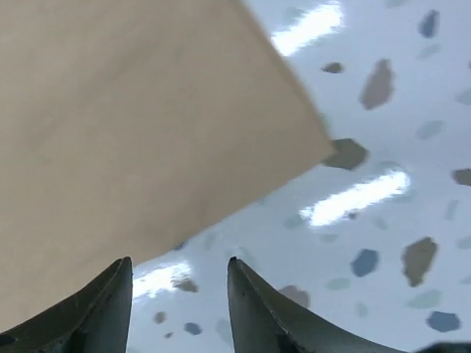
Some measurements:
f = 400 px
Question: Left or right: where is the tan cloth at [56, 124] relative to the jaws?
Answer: left

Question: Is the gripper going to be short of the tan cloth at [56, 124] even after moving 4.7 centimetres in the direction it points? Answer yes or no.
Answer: Yes.

